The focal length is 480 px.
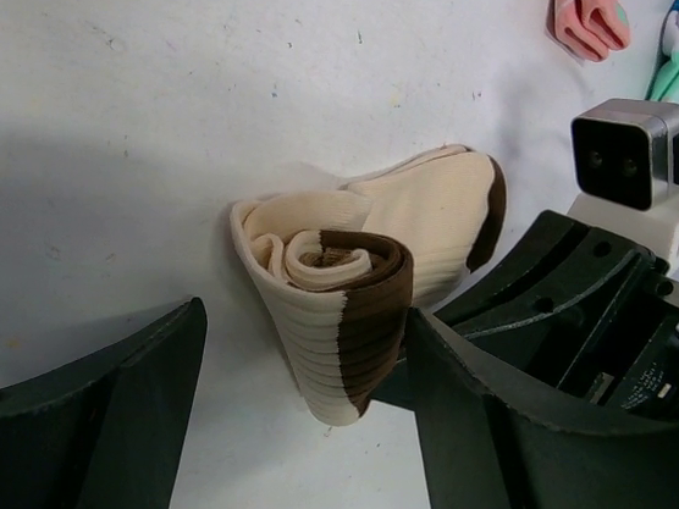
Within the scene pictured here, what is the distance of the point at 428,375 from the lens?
120 mm

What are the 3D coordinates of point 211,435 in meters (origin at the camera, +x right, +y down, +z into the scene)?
(-0.045, 0.064, 0.167)

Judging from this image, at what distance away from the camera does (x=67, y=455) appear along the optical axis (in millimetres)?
70

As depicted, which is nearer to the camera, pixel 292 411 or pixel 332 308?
pixel 332 308

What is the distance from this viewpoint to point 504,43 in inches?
10.30

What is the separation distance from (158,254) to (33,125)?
4.6 cm

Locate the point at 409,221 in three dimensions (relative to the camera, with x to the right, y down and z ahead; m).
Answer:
(0.032, -0.015, 0.218)

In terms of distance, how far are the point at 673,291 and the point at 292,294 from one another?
0.152 metres

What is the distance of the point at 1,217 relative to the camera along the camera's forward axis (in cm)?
10.7

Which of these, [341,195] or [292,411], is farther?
[292,411]

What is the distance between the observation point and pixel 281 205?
160mm

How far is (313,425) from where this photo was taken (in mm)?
209

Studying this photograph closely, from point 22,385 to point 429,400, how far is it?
0.285 ft

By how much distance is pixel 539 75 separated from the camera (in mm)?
301

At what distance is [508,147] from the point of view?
0.957ft

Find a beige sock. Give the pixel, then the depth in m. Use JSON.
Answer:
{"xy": [314, 327], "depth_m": 0.142}

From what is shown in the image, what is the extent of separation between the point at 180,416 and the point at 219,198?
0.066 m

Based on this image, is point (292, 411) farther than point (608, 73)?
No
